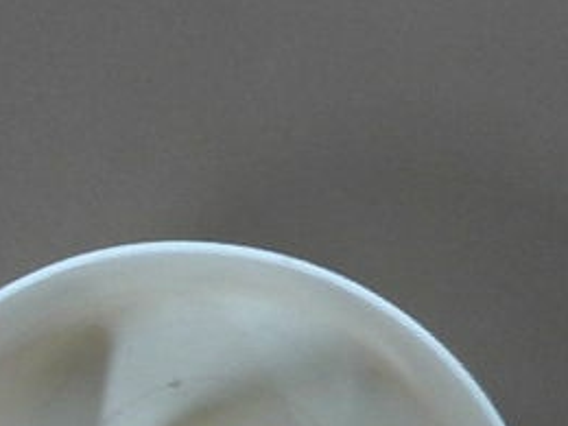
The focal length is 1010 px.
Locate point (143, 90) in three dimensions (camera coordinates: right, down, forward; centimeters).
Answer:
(-3.0, -2.6, 22.0)

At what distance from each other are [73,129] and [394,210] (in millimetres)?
71

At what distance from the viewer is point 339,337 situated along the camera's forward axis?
0.671 feet

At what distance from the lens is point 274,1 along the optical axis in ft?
0.719

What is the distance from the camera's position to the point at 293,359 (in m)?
0.209

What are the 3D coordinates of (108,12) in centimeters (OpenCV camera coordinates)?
(-3.8, -4.3, 22.0)

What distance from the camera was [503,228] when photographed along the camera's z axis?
0.218m

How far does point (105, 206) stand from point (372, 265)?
2.33 inches

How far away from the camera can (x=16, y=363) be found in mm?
195

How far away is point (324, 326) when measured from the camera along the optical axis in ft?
0.669

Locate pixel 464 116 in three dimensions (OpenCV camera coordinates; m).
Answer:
(0.039, -0.021, 0.218)

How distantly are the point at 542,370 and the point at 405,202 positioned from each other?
0.047m

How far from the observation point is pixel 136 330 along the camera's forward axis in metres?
0.206

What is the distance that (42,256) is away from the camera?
0.221 meters

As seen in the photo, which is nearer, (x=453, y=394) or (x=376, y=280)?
(x=453, y=394)

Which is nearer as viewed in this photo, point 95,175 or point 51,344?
point 51,344

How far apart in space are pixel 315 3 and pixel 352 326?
71 millimetres

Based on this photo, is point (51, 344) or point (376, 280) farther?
point (376, 280)

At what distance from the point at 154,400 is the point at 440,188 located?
0.248 feet

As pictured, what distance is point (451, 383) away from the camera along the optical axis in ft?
0.608

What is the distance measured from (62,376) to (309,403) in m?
0.051
